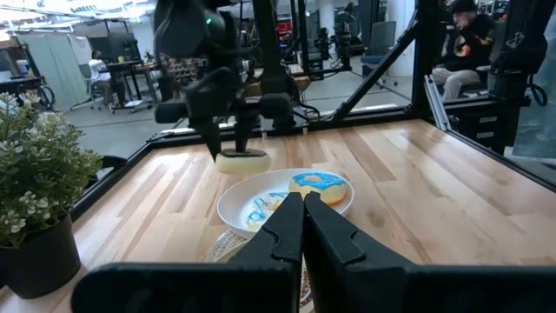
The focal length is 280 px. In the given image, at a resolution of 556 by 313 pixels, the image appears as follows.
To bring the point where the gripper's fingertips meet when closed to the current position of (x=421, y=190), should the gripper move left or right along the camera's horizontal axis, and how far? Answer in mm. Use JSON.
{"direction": "right", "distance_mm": 207}

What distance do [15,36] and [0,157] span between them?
16.444 ft

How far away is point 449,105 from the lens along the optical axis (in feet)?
2.479

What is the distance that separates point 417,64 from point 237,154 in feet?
1.859

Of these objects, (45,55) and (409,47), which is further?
(45,55)

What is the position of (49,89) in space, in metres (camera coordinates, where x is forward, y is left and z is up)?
(3.924, 3.251, 0.990)

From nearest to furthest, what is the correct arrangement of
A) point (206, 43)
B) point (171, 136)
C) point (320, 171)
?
point (206, 43) → point (320, 171) → point (171, 136)

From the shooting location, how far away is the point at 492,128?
761 mm

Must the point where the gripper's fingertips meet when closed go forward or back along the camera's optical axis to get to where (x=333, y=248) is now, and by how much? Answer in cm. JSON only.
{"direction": "back", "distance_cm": 4.5}

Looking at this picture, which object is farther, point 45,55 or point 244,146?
point 45,55

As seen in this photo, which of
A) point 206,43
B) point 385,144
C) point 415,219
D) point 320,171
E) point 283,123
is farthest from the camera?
point 283,123

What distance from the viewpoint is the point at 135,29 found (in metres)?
4.272

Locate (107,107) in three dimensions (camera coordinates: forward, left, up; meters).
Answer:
(4.569, 2.834, 0.850)

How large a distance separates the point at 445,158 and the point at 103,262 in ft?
1.884

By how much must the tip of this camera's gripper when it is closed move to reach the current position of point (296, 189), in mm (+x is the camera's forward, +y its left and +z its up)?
(281, -12, -23)

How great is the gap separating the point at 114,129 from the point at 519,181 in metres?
4.097

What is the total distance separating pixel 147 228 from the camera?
42.5 cm

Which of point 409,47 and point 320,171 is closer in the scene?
point 320,171

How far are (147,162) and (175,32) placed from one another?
18.79 inches

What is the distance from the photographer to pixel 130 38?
4.286 m

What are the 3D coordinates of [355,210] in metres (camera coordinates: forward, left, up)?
(0.404, -0.108, -0.074)

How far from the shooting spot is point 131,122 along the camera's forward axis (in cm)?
385.8

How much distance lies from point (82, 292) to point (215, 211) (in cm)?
42.5

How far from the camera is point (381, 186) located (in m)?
0.457

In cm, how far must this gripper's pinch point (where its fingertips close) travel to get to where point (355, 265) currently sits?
5.3

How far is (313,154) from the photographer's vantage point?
61.0 centimetres

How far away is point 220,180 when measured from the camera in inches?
21.61
